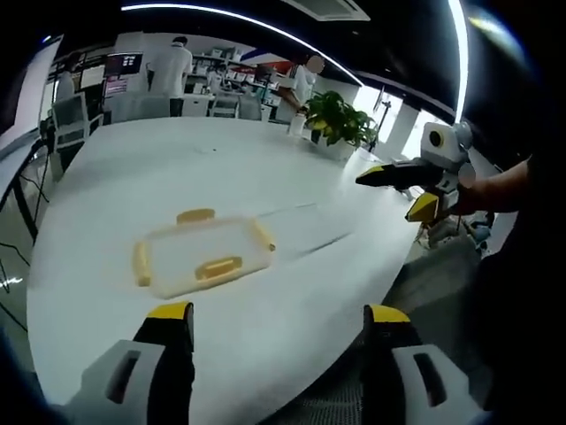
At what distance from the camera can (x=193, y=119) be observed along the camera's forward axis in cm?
84.5

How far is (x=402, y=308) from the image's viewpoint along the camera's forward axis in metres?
0.257

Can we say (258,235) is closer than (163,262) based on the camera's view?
No

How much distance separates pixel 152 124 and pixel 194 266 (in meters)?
0.839

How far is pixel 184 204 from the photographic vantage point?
0.309 meters

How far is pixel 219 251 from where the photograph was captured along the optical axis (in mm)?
257

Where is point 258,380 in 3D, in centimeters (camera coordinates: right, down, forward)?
(-2.2, 16.3, 13.7)

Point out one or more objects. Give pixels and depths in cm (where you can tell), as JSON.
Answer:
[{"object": "clear plastic food container", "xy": [202, 257]}, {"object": "white table", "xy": [177, 168], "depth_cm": 39.9}, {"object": "potted plant", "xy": [340, 122], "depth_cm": 74.7}]

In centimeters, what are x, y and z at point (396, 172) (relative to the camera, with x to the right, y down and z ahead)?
(17.4, -7.0, 23.5)

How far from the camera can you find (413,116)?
13.209ft

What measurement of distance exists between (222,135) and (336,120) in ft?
1.681

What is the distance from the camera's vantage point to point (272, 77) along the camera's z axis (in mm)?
3595

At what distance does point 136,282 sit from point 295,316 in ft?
0.675

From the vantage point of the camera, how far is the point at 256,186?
1.419 ft

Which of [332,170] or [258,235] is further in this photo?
[332,170]

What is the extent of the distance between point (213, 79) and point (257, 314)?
5.737 metres

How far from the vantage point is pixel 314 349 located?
181 mm

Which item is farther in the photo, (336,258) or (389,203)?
(389,203)
